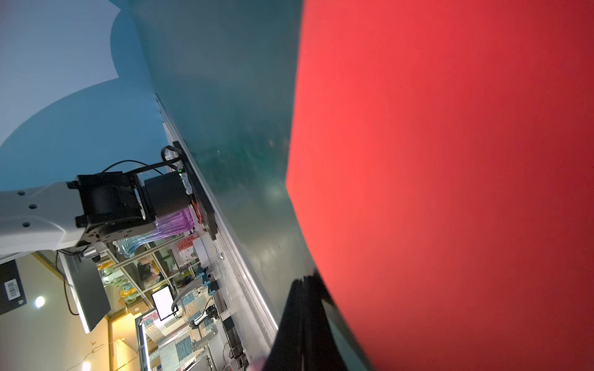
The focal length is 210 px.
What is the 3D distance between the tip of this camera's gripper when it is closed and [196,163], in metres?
0.270

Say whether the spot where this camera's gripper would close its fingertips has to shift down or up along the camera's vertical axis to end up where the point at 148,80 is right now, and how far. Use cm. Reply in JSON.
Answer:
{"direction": "up", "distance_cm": 26.5}

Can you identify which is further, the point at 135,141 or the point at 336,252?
the point at 135,141

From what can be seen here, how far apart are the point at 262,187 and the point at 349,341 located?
0.076 metres

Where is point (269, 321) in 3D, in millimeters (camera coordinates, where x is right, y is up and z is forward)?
(-29, -137, 203)

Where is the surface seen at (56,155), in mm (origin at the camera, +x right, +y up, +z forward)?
(-575, 37, 492)

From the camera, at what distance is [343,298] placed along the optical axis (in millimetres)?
80

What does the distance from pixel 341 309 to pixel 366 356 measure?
0.055ft

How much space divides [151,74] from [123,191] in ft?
1.131

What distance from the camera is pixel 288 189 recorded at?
3.54 inches

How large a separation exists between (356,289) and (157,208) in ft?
1.115

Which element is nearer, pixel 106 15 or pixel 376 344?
pixel 376 344

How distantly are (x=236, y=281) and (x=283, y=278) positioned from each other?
0.629ft

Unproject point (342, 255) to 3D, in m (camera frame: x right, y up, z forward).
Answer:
(0.015, -0.027, 0.072)

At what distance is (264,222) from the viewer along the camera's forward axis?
0.131 metres

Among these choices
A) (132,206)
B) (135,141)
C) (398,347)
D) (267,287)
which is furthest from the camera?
(135,141)

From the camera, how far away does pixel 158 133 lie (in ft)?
1.964

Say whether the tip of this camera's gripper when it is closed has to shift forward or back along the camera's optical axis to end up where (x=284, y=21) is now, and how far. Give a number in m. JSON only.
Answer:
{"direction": "back", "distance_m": 0.040}

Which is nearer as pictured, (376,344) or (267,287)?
(376,344)

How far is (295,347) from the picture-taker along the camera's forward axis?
61 mm

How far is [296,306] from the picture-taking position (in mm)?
76

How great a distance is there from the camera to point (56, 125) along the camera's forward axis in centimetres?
46.5

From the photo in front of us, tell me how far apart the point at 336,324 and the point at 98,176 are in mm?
350

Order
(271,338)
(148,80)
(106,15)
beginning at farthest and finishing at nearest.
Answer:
(148,80), (106,15), (271,338)

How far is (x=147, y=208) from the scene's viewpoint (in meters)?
0.309

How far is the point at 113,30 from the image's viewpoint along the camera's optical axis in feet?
1.446

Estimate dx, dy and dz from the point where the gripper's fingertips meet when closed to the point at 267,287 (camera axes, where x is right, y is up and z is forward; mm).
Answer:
(-25, -39, 78)
